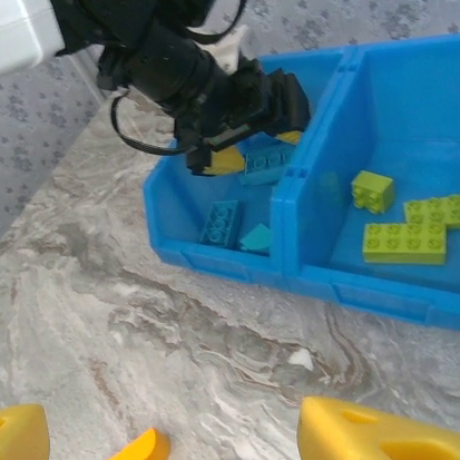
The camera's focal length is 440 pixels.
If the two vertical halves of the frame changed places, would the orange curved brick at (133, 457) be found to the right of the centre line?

yes

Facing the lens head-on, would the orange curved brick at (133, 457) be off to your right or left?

right

